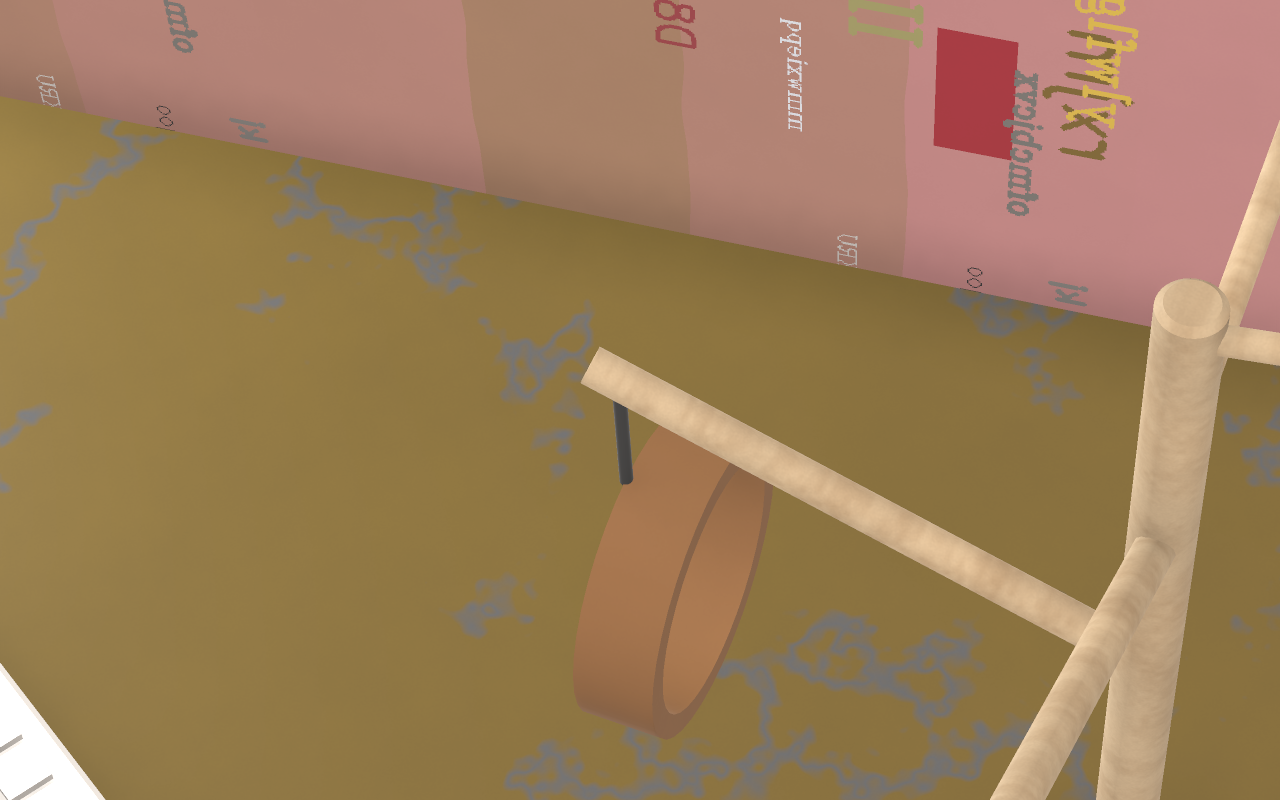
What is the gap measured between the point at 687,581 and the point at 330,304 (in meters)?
0.270

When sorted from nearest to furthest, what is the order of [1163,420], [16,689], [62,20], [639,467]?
[1163,420] < [639,467] < [16,689] < [62,20]

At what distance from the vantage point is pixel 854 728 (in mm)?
1187

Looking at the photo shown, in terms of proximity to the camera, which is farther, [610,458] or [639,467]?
[610,458]

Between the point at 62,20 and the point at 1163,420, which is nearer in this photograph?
the point at 1163,420

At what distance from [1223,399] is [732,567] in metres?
0.259

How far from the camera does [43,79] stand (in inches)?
53.07

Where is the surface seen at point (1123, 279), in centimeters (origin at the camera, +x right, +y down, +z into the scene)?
(16.8, -4.2, 126.1)

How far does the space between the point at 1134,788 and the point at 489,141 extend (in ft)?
1.322

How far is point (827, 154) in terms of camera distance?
1.253m

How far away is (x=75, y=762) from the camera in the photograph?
117.8 centimetres

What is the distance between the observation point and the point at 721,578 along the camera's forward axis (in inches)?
42.28

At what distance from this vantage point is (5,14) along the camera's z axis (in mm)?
1323

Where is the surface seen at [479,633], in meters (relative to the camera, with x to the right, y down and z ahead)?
(-0.054, 0.078, 1.215)

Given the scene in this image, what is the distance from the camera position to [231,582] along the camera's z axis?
1232 mm

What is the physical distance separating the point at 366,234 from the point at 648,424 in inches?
5.30

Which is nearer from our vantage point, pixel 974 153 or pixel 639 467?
pixel 639 467

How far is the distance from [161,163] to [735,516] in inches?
14.27

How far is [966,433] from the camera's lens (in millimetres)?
1255

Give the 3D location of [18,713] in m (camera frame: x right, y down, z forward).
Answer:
(-0.203, 0.102, 1.188)

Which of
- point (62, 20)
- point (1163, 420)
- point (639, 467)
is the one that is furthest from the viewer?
point (62, 20)

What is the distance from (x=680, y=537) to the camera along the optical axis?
99.4cm

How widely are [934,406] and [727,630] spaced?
217 millimetres
